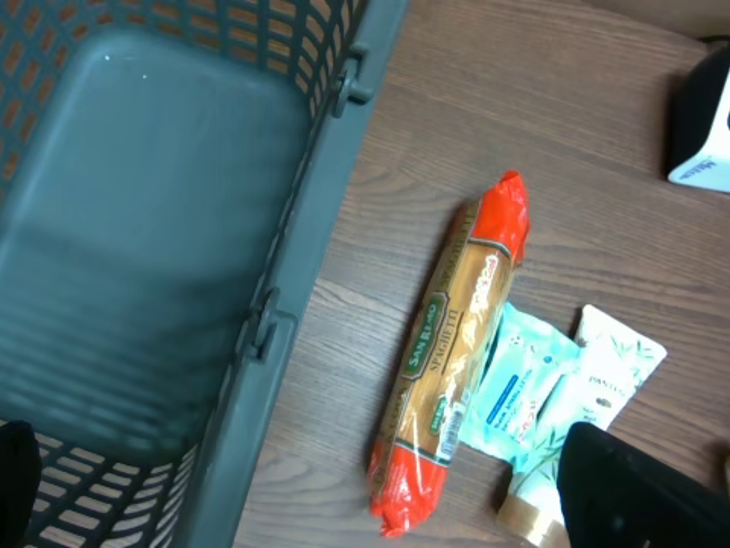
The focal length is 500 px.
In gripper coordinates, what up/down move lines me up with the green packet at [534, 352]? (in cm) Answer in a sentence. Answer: In the end effector's frame, the vertical correction needed to align with the green packet at [534, 352] is 17.5 centimetres down.
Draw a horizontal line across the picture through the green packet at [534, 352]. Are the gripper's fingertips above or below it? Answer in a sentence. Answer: In the picture, the gripper's fingertips are below the green packet at [534, 352].
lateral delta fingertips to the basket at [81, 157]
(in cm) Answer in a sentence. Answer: The off-center distance of the basket at [81, 157] from the gripper centerline is 19.0 centimetres left.
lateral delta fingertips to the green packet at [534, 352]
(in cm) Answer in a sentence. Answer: The off-center distance of the green packet at [534, 352] from the gripper centerline is 21.0 centimetres right.
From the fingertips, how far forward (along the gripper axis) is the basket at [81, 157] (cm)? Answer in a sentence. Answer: Projected onto the approach axis, the distance from the fingertips to the basket at [81, 157] comes to 37.3 centimetres.
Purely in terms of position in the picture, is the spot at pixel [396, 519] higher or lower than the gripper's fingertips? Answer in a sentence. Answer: In the picture, the spot at pixel [396, 519] appears lower than the gripper's fingertips.
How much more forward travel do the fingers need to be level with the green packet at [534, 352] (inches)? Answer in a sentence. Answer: The fingertips would draw even with the green packet at [534, 352] after a forward move of 11.1 inches.
